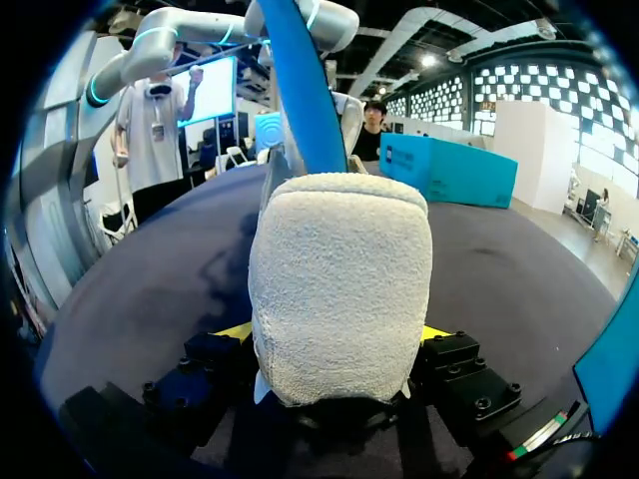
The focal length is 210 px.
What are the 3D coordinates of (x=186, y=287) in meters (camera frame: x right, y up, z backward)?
(-0.153, -0.044, -0.177)

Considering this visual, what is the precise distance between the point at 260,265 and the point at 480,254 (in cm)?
27.9

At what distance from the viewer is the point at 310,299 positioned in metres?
0.06

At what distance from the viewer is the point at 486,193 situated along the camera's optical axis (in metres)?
0.41

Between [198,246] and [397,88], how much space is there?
8.16 m

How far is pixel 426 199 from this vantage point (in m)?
0.41

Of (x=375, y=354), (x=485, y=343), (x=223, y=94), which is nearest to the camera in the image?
(x=375, y=354)

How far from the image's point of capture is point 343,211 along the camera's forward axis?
2.40 inches

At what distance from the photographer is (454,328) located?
0.14 m

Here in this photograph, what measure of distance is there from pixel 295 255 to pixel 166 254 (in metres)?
0.28

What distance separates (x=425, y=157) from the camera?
385 millimetres

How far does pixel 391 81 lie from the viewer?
5.47 meters

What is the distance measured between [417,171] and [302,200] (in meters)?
0.45

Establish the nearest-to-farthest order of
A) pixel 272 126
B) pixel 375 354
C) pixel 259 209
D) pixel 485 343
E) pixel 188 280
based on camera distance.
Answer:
1. pixel 375 354
2. pixel 485 343
3. pixel 188 280
4. pixel 259 209
5. pixel 272 126

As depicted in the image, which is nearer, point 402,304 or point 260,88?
point 402,304

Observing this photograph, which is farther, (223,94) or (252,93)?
(252,93)

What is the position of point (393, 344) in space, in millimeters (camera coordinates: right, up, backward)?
(20, -33, -62)

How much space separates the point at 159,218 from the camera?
1.175 feet

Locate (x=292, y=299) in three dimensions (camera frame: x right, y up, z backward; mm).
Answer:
(-13, -17, -62)

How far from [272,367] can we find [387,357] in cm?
4.0

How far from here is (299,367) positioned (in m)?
0.06
